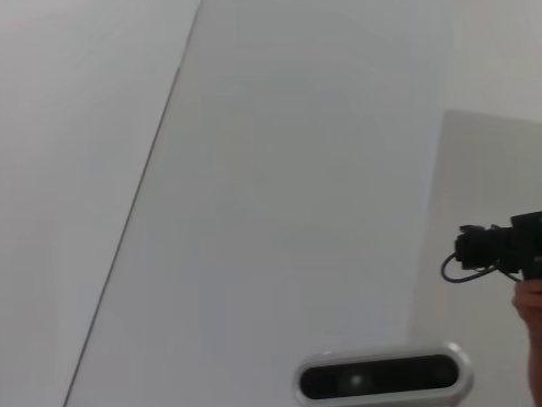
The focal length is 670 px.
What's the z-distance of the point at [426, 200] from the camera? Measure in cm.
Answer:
About 94.6cm
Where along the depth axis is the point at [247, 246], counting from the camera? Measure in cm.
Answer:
About 90.9cm
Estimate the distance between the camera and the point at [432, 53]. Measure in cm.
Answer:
About 101.9cm
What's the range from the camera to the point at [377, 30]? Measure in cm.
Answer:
About 102.7cm
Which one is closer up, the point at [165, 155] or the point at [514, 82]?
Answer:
The point at [165, 155]
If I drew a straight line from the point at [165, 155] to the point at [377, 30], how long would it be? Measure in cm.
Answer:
About 37.9cm
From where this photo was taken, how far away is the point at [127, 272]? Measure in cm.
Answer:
About 89.5cm
